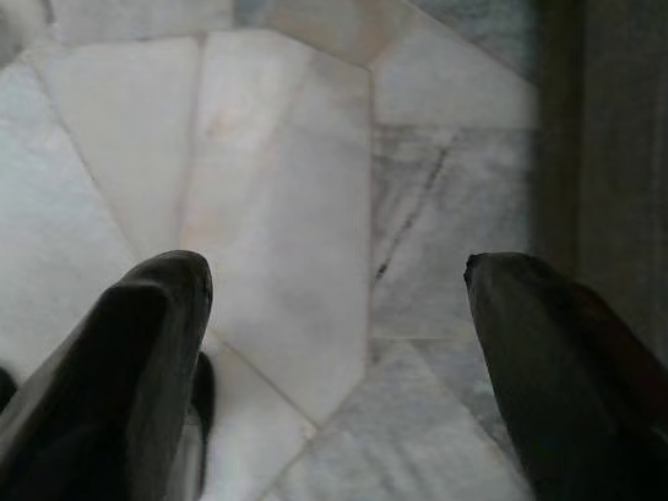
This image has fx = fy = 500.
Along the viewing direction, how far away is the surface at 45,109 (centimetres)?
63.6

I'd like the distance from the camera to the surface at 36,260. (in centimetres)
62.6

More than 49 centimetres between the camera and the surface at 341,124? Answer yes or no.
Yes

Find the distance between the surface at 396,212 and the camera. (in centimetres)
66.5

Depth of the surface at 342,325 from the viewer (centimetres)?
65.2

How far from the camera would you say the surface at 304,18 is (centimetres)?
66.8

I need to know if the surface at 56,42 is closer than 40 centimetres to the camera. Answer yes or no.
No

